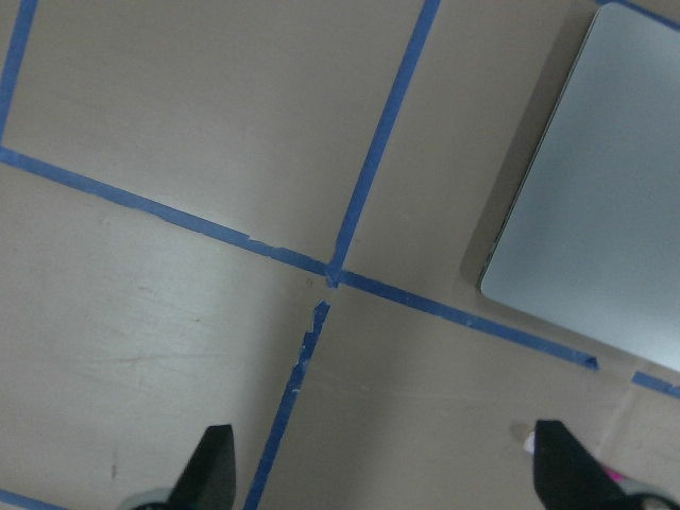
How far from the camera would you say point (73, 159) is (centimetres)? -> Looks like 33.3 centimetres.
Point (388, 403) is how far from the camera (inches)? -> Looks like 14.9 inches.
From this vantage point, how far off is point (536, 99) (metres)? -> The camera is 0.341 metres from point (536, 99).
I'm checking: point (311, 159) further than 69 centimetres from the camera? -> No
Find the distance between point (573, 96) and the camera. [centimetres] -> It's roughly 33.8 centimetres from the lens.
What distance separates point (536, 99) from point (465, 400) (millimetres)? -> approx 225 millimetres
